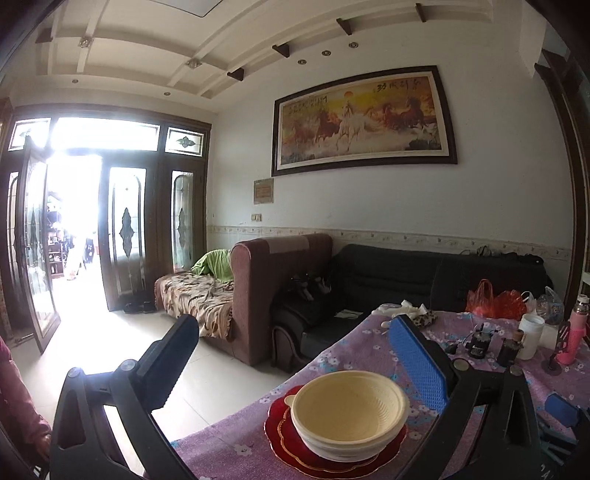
Estimate the camera's range to the spot at <464, 267>. Measure in meters. Use a full sentence. Measured from the camera, the spot at <464, 267> is 1.25 metres away.
Which is the closer of the two, the spot at <429, 284> or the spot at <308, 82>? Use a full sentence. In the depth comparison of the spot at <429, 284> and the spot at <308, 82>, the closer one is the spot at <429, 284>.
Between the spot at <345, 321> and the spot at <302, 104>, which is at greater depth? Use a full sentence. As for the spot at <345, 321> and the spot at <302, 104>, the farther away is the spot at <302, 104>.
Which object, the spot at <416, 203> or the spot at <258, 70>, has more distance to the camera? Use a full sentence. Measured from the camera, the farther of the spot at <416, 203> and the spot at <258, 70> is the spot at <258, 70>.
